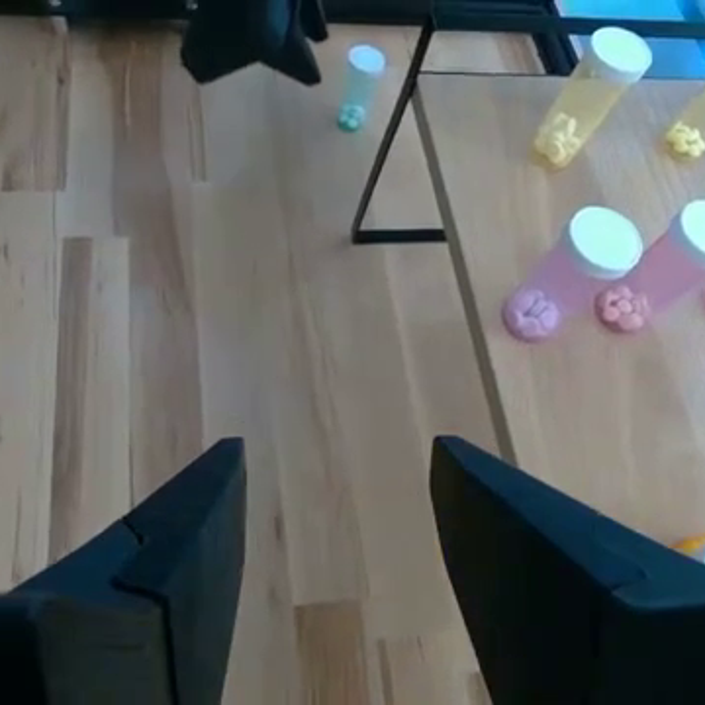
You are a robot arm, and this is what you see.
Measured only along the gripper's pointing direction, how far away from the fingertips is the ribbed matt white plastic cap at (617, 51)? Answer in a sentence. Along the gripper's pointing direction, the ribbed matt white plastic cap at (617, 51) lies ahead of the fingertips by 7.6 in.
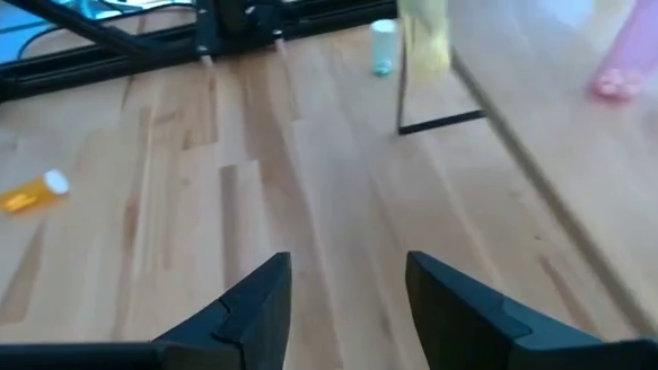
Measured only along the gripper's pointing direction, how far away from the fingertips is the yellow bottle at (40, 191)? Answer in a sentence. Along the gripper's pointing direction, the yellow bottle at (40, 191) lies ahead of the fingertips by 10.8 in.
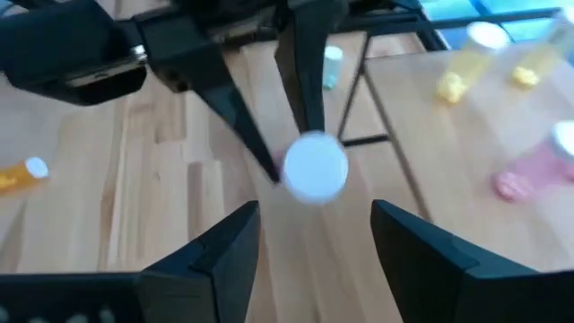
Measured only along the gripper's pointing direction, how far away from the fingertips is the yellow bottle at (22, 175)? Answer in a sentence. Along the gripper's pointing direction, the yellow bottle at (22, 175) lies ahead of the fingertips by 8.8 in.
